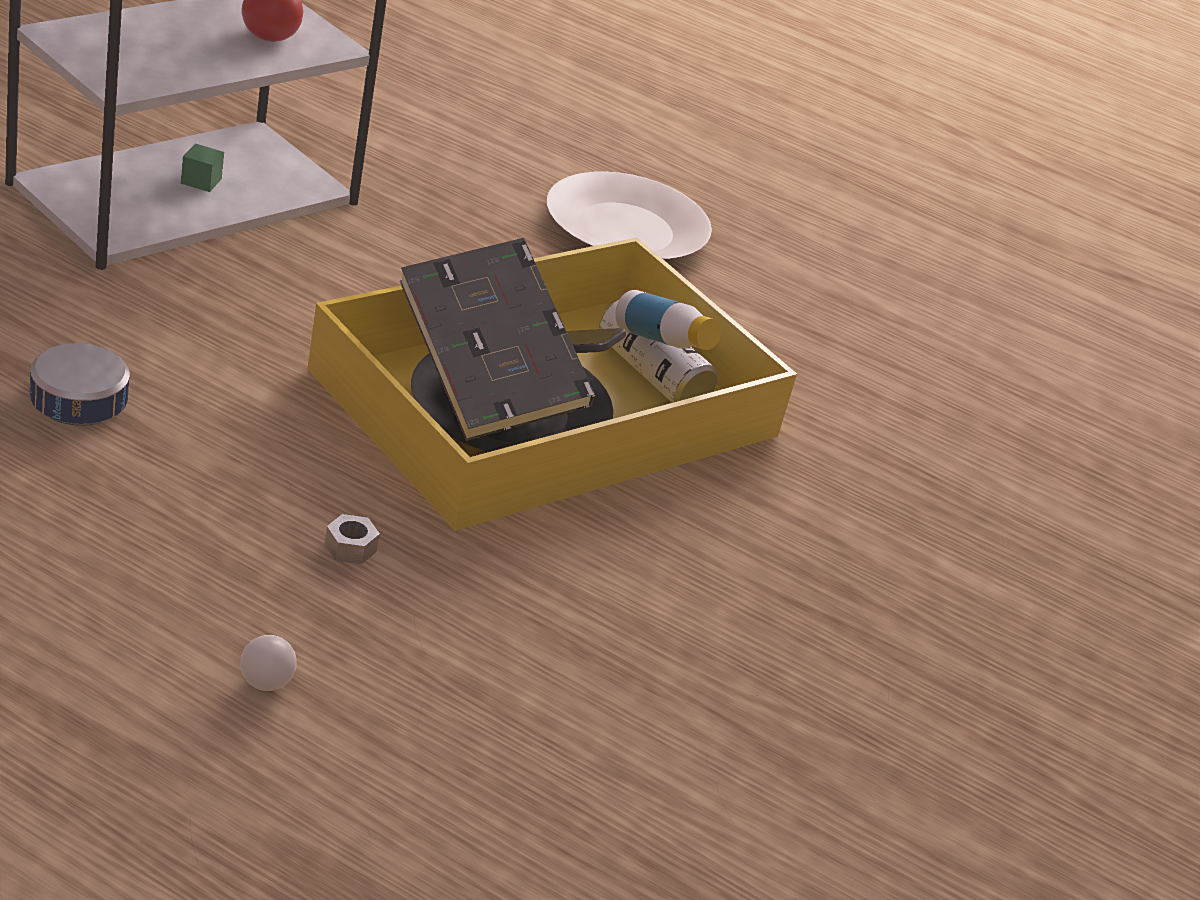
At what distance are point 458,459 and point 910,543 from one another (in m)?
0.443

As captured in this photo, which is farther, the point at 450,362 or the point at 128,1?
the point at 128,1

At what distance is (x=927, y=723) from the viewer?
1.655 metres

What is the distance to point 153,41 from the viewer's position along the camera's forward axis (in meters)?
1.983

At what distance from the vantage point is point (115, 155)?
211.7 centimetres

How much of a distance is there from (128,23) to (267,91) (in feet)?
0.783

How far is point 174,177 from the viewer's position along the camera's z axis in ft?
6.904

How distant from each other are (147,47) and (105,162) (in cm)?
15.1

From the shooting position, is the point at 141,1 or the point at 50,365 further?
the point at 141,1

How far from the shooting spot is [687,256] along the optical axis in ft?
7.234

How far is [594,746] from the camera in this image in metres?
1.557

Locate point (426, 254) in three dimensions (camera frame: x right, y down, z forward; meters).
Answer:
(-0.183, -0.206, 2.100)

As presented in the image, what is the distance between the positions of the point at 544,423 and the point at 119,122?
66.3cm

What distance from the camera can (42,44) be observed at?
1933 millimetres

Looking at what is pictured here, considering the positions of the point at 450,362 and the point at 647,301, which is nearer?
the point at 450,362

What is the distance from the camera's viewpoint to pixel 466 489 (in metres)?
1.715

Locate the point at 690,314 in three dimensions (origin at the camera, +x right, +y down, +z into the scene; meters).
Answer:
(0.085, -0.128, 1.879)
